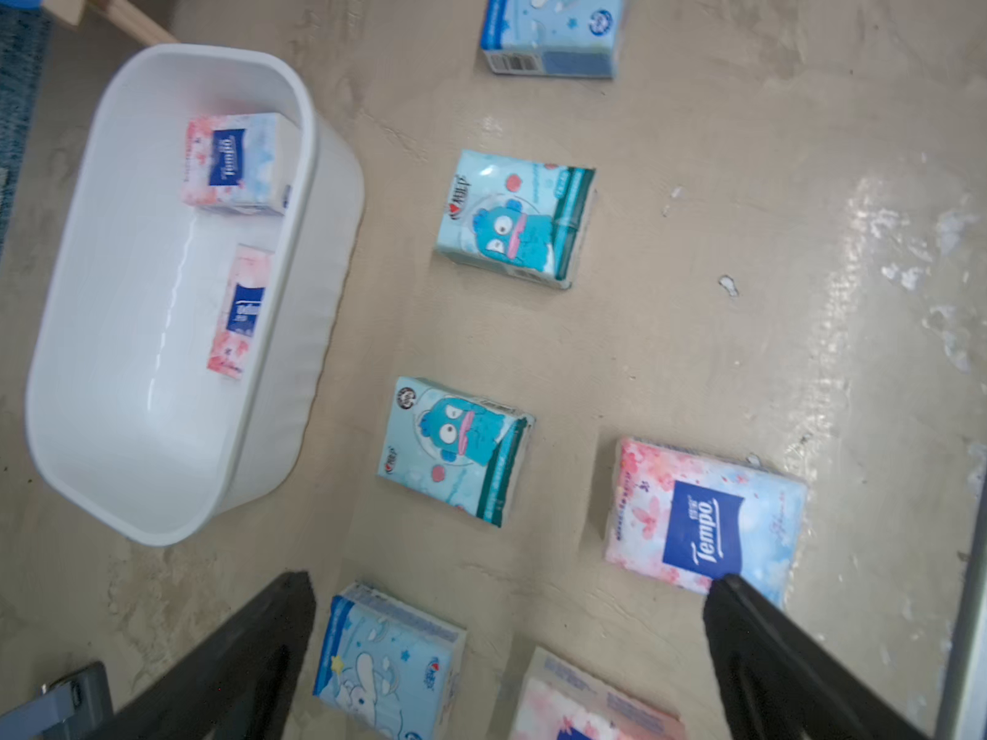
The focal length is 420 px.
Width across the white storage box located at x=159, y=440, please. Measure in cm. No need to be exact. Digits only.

16

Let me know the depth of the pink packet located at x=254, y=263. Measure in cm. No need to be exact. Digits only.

23

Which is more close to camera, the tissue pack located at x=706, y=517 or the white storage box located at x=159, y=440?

tissue pack

